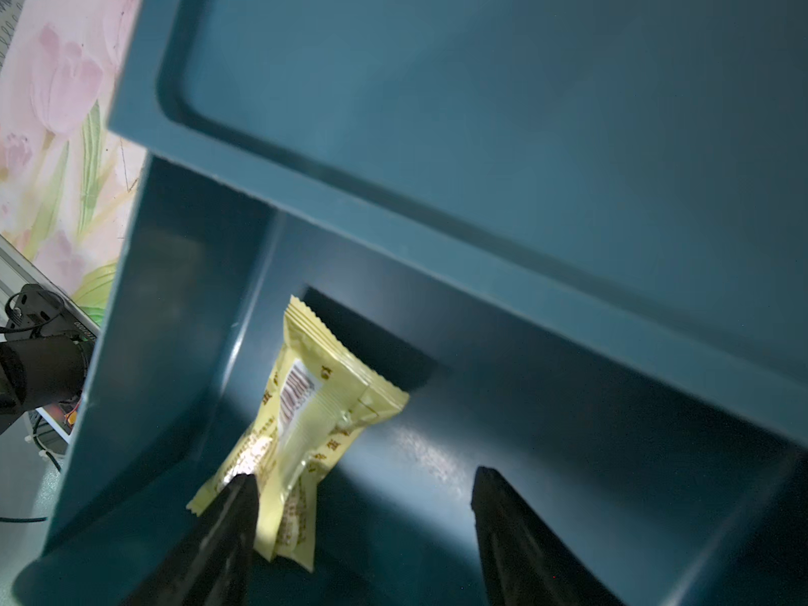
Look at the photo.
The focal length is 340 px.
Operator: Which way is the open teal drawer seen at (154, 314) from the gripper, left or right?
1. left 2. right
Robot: 1.
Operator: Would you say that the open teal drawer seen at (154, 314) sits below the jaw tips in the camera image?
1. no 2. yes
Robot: 1.
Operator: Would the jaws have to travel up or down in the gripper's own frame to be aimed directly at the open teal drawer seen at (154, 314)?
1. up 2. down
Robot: 1.
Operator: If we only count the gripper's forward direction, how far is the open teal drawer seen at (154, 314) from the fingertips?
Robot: 2.3 centimetres.
